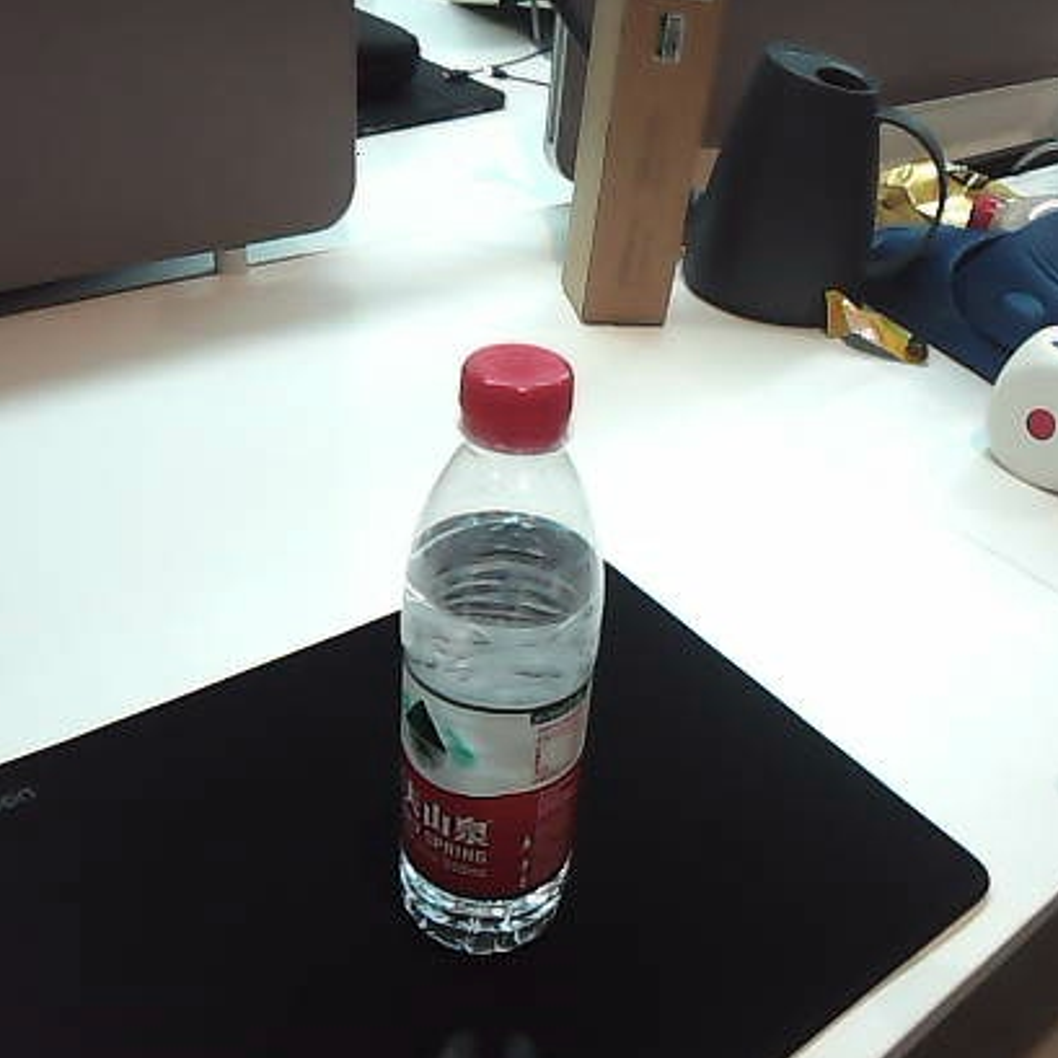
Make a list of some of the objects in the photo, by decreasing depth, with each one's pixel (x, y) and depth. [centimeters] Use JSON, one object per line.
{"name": "black mouse pad", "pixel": [433, 94], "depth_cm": 120.5}
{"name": "yellow snack wrapper", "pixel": [909, 192], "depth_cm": 101.9}
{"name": "yellow snack wrapper", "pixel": [867, 329], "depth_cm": 88.4}
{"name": "black kettle", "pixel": [785, 218], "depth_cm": 86.6}
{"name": "plastic water bottle", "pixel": [503, 609], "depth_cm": 34.8}

